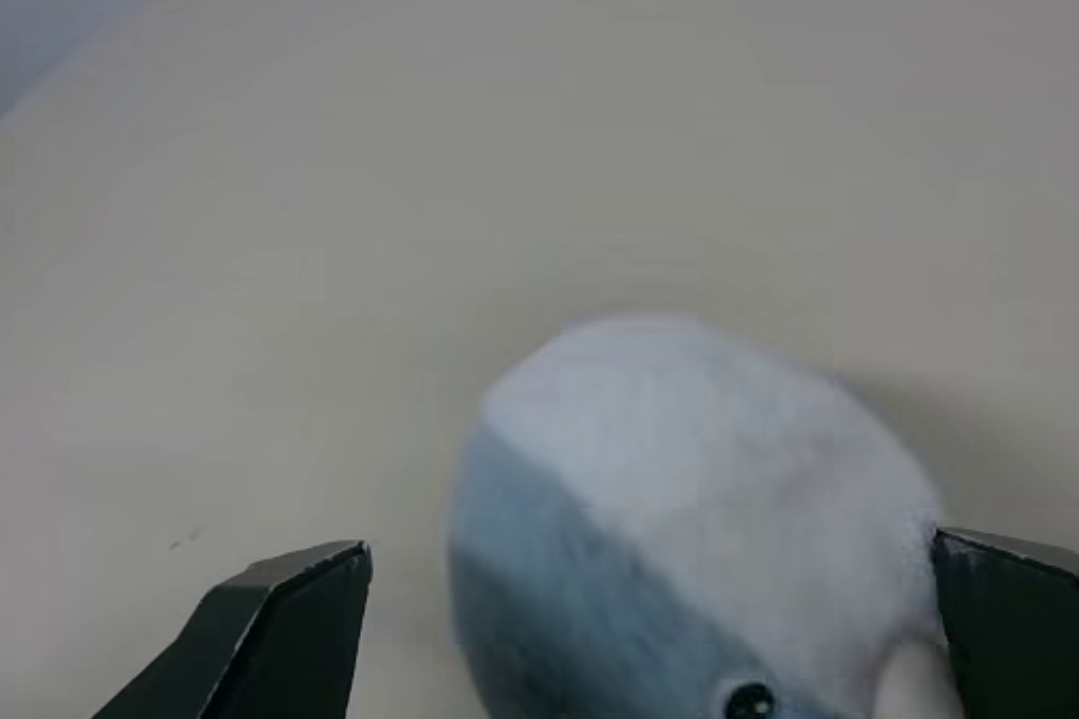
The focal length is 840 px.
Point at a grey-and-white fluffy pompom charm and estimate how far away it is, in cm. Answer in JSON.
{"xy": [702, 602], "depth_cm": 8.8}
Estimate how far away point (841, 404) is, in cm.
10.8
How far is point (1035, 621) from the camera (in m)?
0.08
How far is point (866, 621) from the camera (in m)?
0.09
